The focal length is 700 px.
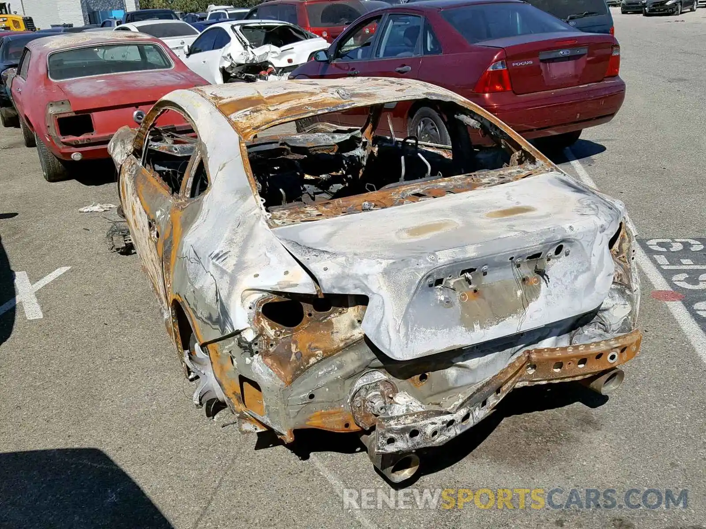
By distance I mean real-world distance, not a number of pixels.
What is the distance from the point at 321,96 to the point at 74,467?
7.68ft

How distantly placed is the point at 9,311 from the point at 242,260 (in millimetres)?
3085

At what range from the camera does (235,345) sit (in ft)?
9.43

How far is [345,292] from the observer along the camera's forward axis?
276 centimetres

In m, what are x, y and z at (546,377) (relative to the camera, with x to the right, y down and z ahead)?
(0.83, 0.49, 3.01)

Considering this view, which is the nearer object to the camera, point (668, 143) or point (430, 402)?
point (430, 402)

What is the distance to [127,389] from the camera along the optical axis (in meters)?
4.04

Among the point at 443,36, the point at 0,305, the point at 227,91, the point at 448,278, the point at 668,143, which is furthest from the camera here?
the point at 668,143

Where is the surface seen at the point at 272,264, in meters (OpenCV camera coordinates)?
(-0.33, 0.00, 2.90)

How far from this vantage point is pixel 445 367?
9.82 ft

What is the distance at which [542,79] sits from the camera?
6789 mm

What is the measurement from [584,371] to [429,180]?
54.7 inches

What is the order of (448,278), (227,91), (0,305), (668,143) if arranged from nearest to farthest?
1. (448,278)
2. (227,91)
3. (0,305)
4. (668,143)

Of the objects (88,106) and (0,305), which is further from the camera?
(88,106)

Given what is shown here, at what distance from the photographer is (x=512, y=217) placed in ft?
10.3

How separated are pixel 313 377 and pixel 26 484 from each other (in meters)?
1.57

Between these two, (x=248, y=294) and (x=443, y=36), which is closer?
(x=248, y=294)

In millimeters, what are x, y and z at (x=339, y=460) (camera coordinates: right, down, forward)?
(-67, 946, 3379)

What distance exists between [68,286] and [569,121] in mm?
4900

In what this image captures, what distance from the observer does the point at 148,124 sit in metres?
4.90

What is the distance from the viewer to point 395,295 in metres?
2.71

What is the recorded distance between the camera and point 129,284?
5.50 meters

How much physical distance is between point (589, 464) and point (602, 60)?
5.07 metres
